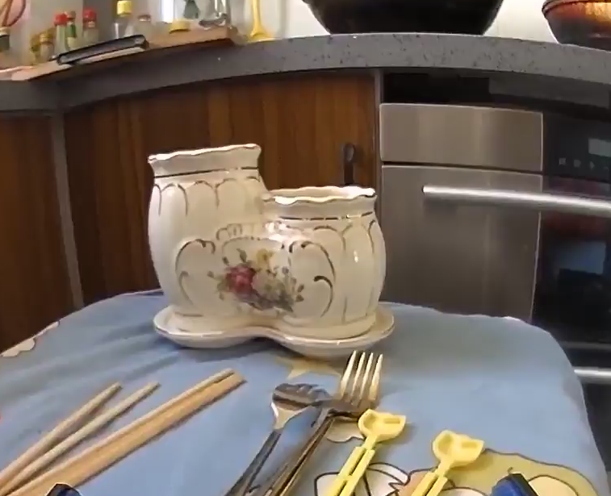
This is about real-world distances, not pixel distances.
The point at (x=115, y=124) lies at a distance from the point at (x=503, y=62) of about twenty inches.
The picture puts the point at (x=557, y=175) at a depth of twenty-two inches.
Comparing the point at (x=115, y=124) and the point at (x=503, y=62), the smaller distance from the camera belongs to the point at (x=503, y=62).
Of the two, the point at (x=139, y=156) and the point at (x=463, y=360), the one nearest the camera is the point at (x=463, y=360).
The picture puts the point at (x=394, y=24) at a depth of twenty-nine inches.
